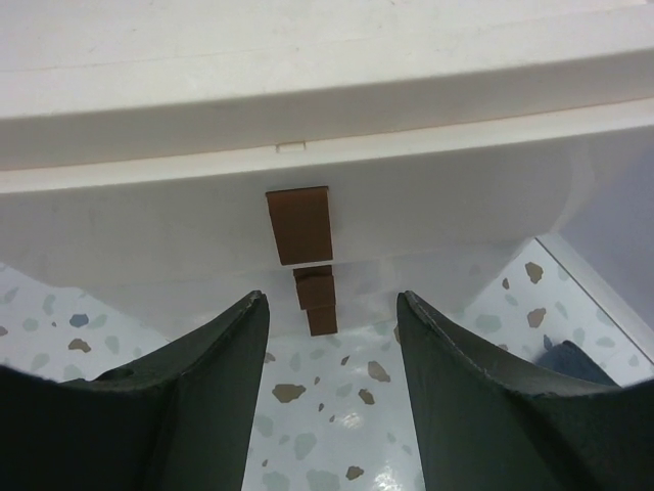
pixel [294, 54] camera distance: 4.3 inches
distance from camera to pixel [326, 353]: 12.7 inches
depth to pixel [141, 241]: 5.9 inches
